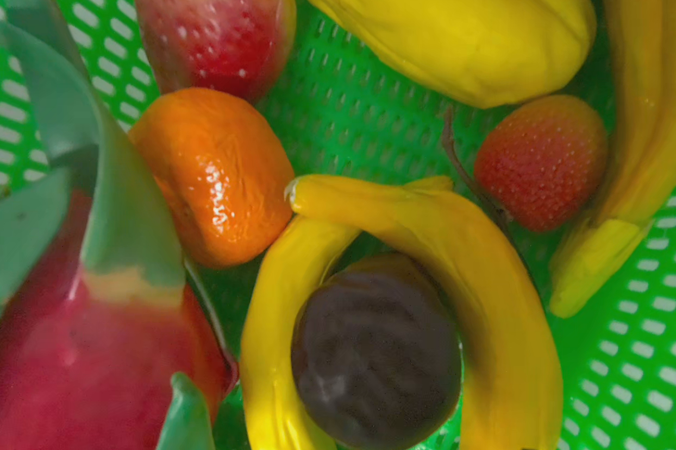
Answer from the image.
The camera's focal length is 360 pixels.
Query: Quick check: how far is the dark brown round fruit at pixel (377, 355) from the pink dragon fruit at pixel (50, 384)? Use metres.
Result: Roughly 0.083 metres.
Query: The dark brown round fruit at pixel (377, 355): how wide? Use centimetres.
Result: My estimate is 5.2 centimetres.
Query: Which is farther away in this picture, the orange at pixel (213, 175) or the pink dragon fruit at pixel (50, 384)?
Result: The orange is more distant.
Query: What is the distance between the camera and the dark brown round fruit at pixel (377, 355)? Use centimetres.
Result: Somewhere near 10.5 centimetres.
